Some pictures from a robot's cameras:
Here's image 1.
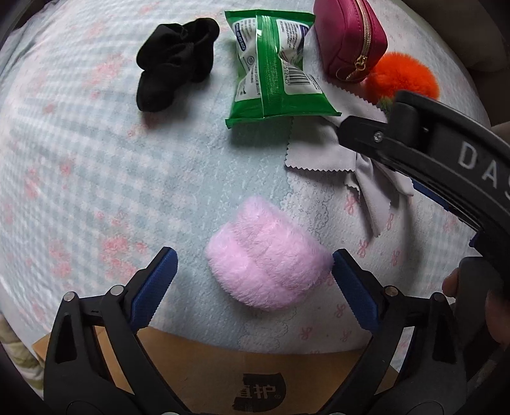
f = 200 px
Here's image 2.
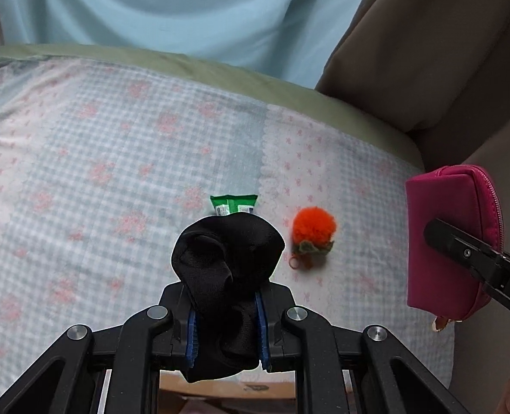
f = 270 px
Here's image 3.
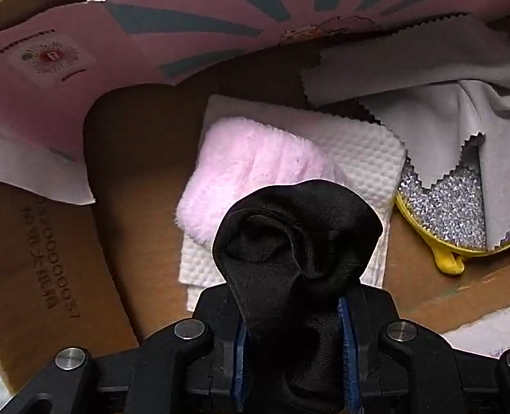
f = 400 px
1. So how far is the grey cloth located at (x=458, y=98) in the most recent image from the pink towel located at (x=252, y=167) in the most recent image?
Straight-line distance, the grey cloth located at (x=458, y=98) in the most recent image to the pink towel located at (x=252, y=167) in the most recent image: 3.8 inches.
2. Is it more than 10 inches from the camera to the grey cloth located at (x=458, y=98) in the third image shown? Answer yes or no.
no
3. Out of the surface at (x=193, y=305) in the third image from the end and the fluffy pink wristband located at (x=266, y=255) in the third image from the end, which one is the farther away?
As for the surface at (x=193, y=305) in the third image from the end and the fluffy pink wristband located at (x=266, y=255) in the third image from the end, the farther away is the surface at (x=193, y=305) in the third image from the end.
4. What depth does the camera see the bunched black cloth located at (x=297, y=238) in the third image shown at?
The range from the camera to the bunched black cloth located at (x=297, y=238) in the third image shown is 3.6 inches.
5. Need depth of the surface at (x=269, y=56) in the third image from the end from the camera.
The distance between the lens and the surface at (x=269, y=56) in the third image from the end is 3.9 inches.
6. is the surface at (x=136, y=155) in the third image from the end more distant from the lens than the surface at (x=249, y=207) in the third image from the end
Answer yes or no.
yes
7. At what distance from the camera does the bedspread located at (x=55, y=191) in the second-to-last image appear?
The depth at the bedspread located at (x=55, y=191) in the second-to-last image is 14.0 inches.
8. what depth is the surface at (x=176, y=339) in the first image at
From where the picture was taken, the surface at (x=176, y=339) in the first image is about 5.1 inches away.
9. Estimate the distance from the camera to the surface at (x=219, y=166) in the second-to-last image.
The surface at (x=219, y=166) in the second-to-last image appears at a camera distance of 18.7 inches.
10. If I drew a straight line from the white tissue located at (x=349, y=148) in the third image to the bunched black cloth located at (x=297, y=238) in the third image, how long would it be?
Measured in 3D, the distance from the white tissue located at (x=349, y=148) in the third image to the bunched black cloth located at (x=297, y=238) in the third image is 3.8 inches.
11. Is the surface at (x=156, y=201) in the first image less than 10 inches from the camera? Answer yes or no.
yes
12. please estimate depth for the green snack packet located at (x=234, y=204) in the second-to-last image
The depth at the green snack packet located at (x=234, y=204) in the second-to-last image is 16.5 inches.
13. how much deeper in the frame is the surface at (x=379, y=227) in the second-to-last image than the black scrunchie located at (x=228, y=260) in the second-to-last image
The depth of the surface at (x=379, y=227) in the second-to-last image minus the depth of the black scrunchie located at (x=228, y=260) in the second-to-last image comes out to 17.4 inches.
